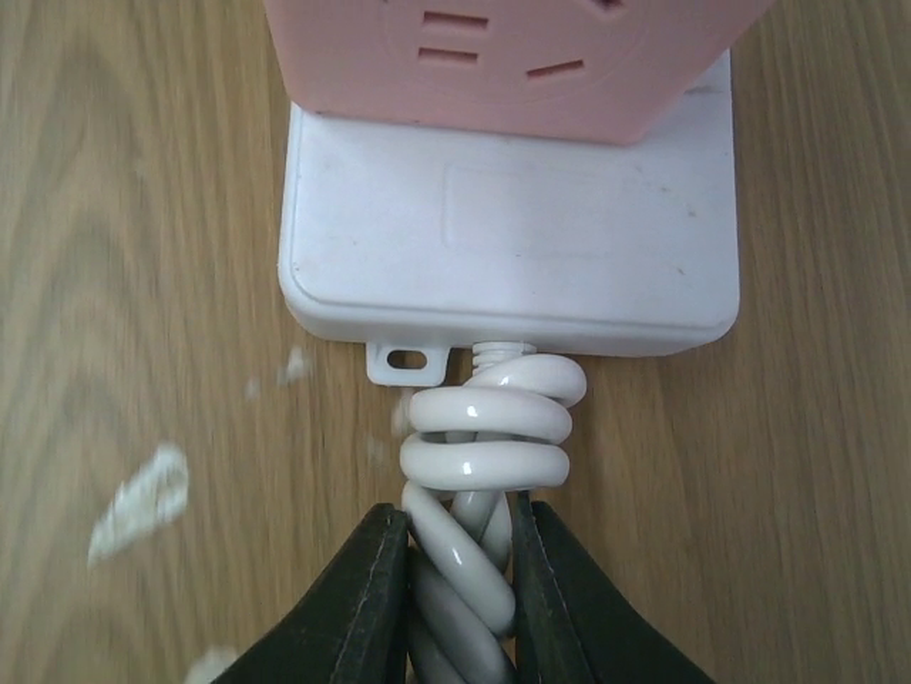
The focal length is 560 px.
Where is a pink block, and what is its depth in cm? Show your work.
Position in the image: (577, 70)
Endpoints: (282, 71), (702, 71)
Apparent size = 702 - 282 = 420 px
Actual size ≈ 5.9 cm
Depth = focal length · actual size / apparent size = 560 · 5.9 / 420 = 7.9 cm
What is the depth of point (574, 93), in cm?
8.1
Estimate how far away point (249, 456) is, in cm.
10.6
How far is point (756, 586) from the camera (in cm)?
12.2
